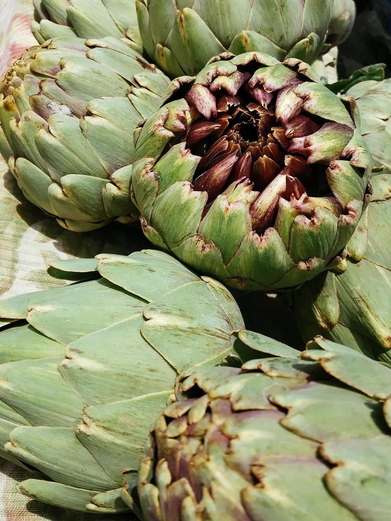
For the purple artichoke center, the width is 8cm.
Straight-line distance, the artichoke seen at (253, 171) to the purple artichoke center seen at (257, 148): 1cm.
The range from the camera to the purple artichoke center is 33cm.
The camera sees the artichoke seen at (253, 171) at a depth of 33cm.
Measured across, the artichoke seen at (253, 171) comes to 10cm.
